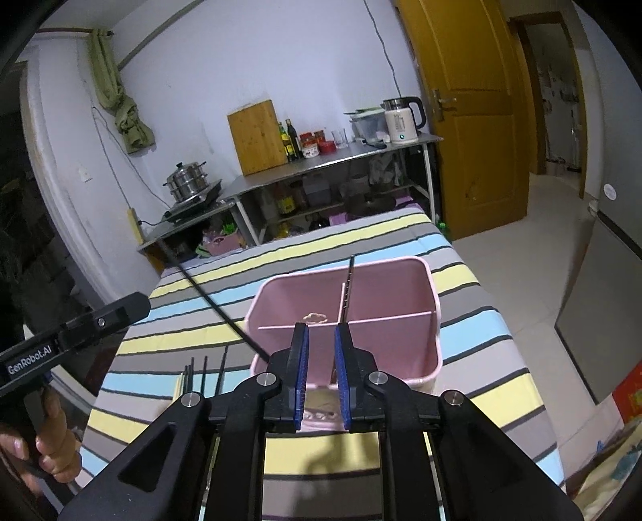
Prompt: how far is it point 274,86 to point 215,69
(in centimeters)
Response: 43.5 centimeters.

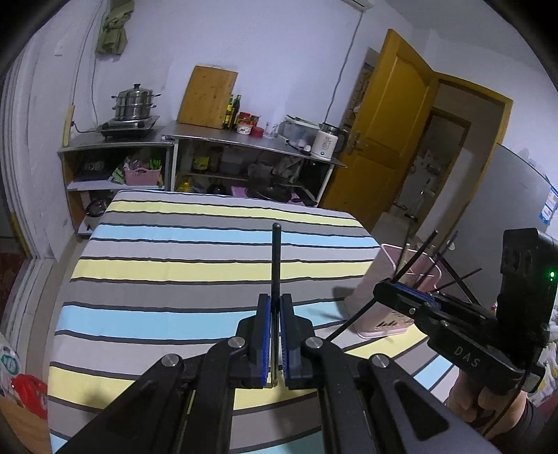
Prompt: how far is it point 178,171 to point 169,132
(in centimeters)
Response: 39.1 centimeters.

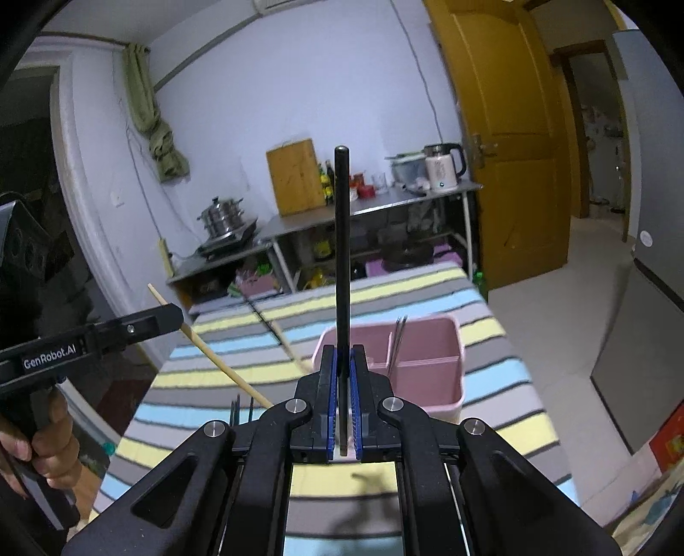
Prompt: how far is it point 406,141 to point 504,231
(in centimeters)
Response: 81.8 centimeters.

